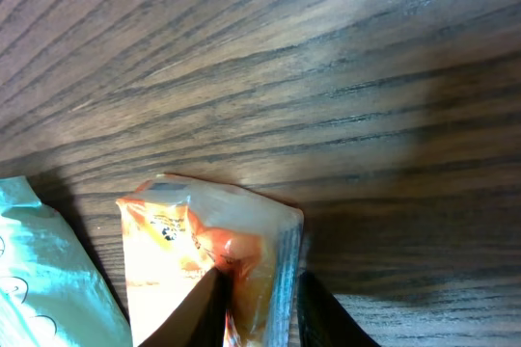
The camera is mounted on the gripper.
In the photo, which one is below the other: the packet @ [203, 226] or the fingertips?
the fingertips

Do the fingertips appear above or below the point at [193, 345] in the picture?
above

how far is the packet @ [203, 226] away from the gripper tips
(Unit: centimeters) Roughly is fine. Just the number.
3

